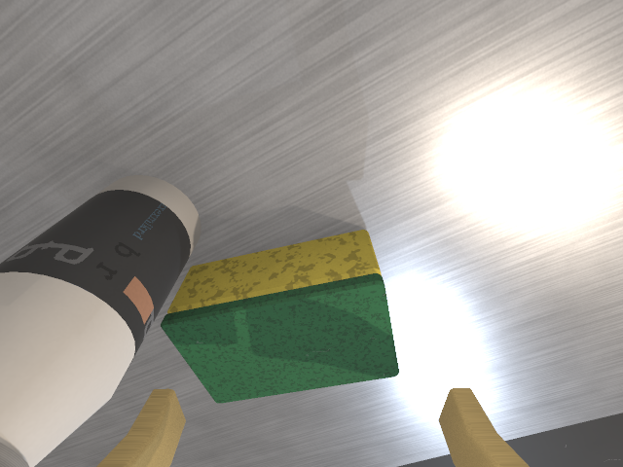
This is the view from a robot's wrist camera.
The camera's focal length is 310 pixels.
Which is farther out, the bottle at [85, 308] or the sponge at [285, 319]?
Answer:
the sponge
Which one is farther, camera-wise: pixel [604, 209] or pixel [179, 62]?
Answer:
pixel [604, 209]
Which has the larger distance to the camera, pixel [538, 310] or pixel [307, 349]?
Answer:
pixel [538, 310]
